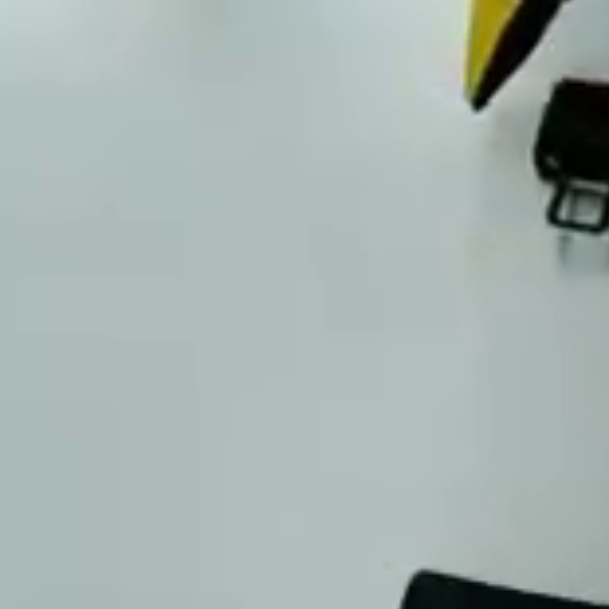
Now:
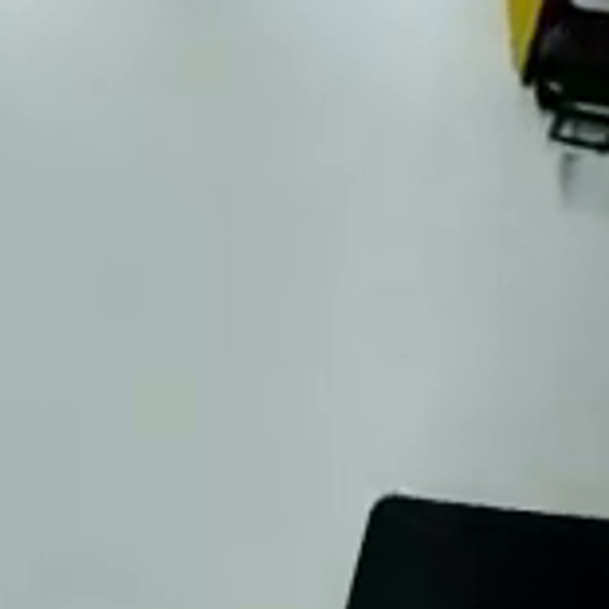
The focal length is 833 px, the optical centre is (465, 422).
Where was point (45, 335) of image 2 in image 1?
[107, 410]
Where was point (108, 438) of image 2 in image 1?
[168, 505]
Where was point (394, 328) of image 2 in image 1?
[411, 403]
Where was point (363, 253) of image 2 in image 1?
[384, 331]
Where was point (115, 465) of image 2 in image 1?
[176, 530]
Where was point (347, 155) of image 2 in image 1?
[369, 230]
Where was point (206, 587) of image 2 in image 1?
out of view
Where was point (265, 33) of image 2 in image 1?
[291, 97]
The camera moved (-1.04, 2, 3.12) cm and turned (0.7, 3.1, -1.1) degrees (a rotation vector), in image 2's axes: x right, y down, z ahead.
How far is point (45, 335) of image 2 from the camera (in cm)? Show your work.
Match in image 1: (107, 410)
Lens distortion: too large to triangulate
Depth by eye ~ 20.0 cm
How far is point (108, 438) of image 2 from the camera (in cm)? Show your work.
Match in image 1: (168, 505)
Lens distortion: too large to triangulate
Depth by eye ~ 17.8 cm
